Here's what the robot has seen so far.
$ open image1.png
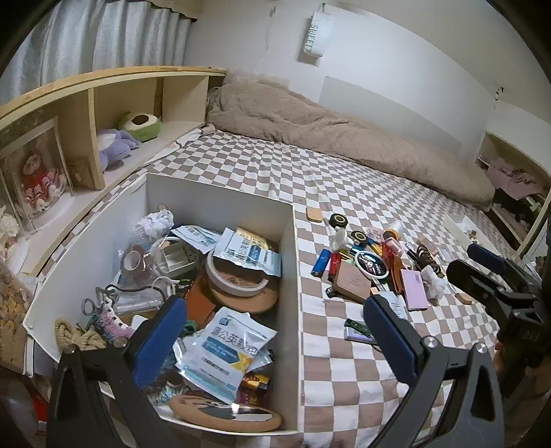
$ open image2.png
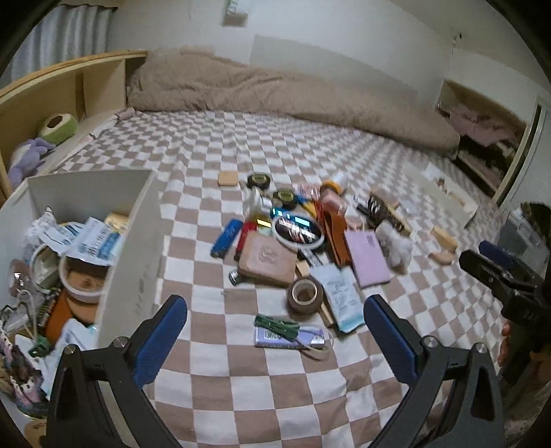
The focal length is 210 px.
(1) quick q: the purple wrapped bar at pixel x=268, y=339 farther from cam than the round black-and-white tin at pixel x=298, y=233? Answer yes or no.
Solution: no
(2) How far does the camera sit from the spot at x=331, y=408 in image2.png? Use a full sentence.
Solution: The distance from the camera to the spot at x=331, y=408 in image2.png is 15.9cm.
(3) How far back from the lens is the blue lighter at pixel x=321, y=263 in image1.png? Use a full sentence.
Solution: The blue lighter at pixel x=321, y=263 in image1.png lies at roughly 40.6cm from the camera.
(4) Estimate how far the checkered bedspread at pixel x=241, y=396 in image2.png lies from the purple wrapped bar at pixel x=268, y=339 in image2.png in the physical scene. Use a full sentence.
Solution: The segment joining the purple wrapped bar at pixel x=268, y=339 in image2.png and the checkered bedspread at pixel x=241, y=396 in image2.png has a length of 7.1cm.
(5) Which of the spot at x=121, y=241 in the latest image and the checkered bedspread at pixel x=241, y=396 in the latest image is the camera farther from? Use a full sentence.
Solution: Out of the spot at x=121, y=241 in the latest image and the checkered bedspread at pixel x=241, y=396 in the latest image, the one further from the camera is the checkered bedspread at pixel x=241, y=396 in the latest image.
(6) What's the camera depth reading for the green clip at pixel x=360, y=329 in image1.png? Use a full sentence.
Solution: Looking through the camera, the green clip at pixel x=360, y=329 in image1.png is about 29.5cm away.
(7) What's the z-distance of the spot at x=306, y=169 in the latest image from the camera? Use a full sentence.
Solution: Relative to the camera, the spot at x=306, y=169 in the latest image sits at a depth of 51.4cm.
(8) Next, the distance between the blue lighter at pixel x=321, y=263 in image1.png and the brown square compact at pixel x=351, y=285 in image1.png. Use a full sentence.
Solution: The direct distance between the blue lighter at pixel x=321, y=263 in image1.png and the brown square compact at pixel x=351, y=285 in image1.png works out to 7.5cm.
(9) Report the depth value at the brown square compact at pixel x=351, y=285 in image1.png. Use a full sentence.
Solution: The brown square compact at pixel x=351, y=285 in image1.png sits 36.0cm from the camera.
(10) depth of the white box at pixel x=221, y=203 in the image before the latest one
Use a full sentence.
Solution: The picture puts the white box at pixel x=221, y=203 in the image before the latest one at a depth of 33.8cm.
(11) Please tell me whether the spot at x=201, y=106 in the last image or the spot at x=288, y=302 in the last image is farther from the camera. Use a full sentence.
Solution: Between the spot at x=201, y=106 in the last image and the spot at x=288, y=302 in the last image, the object deeper in the scene is the spot at x=201, y=106 in the last image.
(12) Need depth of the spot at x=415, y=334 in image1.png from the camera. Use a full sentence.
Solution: The spot at x=415, y=334 in image1.png appears at a camera distance of 6.6cm.
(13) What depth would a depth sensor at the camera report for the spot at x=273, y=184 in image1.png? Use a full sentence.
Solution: The depth of the spot at x=273, y=184 in image1.png is 61.1cm.
